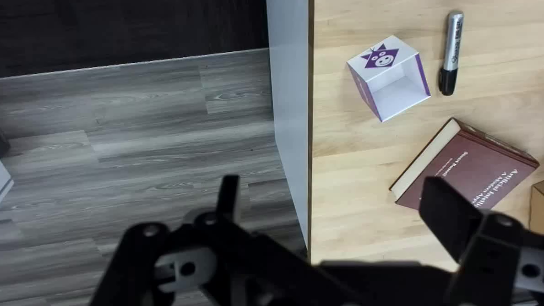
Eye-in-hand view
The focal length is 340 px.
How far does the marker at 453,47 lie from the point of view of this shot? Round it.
0.54 metres.
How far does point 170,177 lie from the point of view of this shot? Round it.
1.75 metres.
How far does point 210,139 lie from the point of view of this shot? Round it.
1.65 metres.
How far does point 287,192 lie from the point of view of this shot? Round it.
1.93 metres.
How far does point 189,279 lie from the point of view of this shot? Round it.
0.11 metres.
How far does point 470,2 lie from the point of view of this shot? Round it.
0.51 metres.
